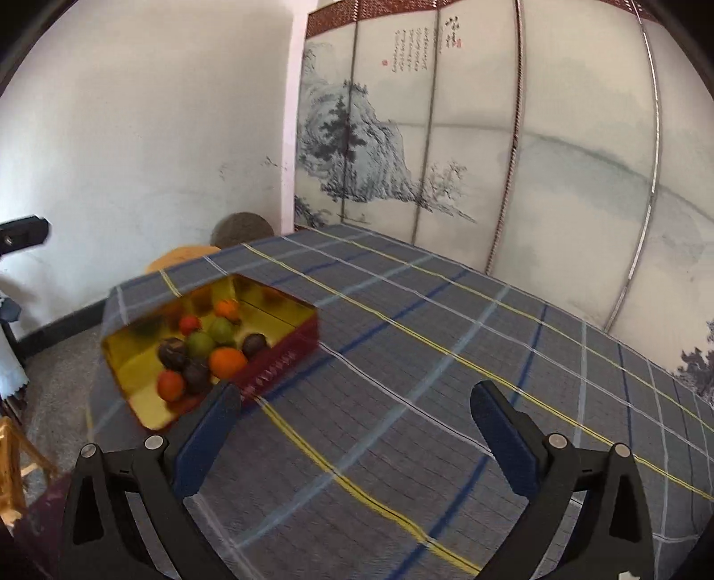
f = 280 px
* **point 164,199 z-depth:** 1.26 metres
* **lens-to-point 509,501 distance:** 0.17 metres
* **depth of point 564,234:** 0.66 metres
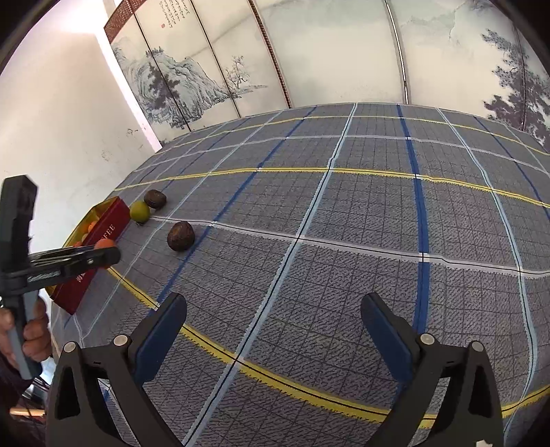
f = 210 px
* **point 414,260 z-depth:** 0.13 metres
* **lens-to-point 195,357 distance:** 0.13 metres
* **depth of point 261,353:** 0.12 metres
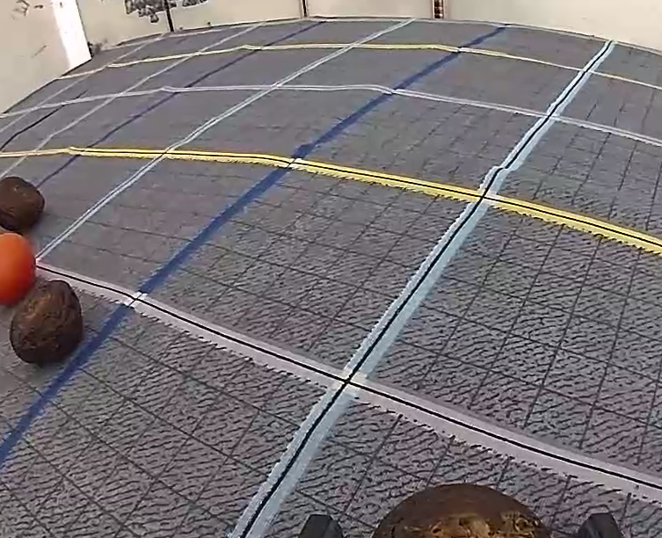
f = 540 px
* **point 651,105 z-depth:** 0.30 metres
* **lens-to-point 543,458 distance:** 0.13 metres
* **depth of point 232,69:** 0.47 metres
